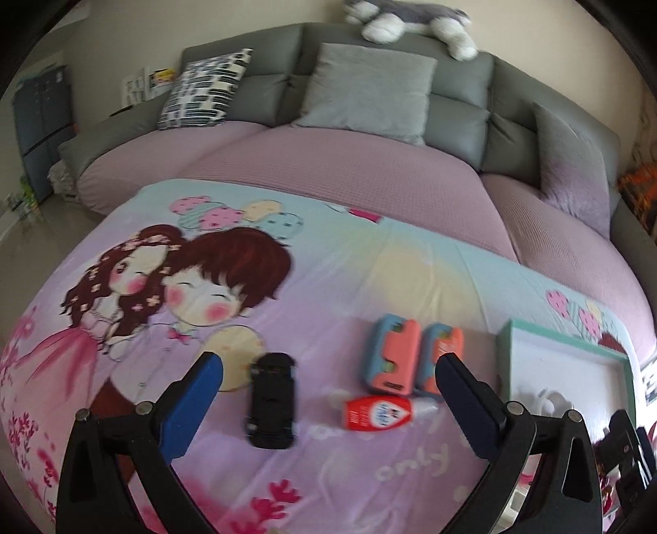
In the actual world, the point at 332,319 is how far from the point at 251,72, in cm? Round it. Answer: Around 111 cm
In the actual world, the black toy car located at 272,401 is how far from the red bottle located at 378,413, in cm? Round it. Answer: Around 8 cm
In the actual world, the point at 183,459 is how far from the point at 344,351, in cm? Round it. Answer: Around 16 cm
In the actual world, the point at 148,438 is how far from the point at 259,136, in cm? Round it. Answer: Around 74 cm
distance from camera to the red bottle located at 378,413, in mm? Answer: Around 161 mm
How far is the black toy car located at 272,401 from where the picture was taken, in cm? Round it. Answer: Around 16 cm
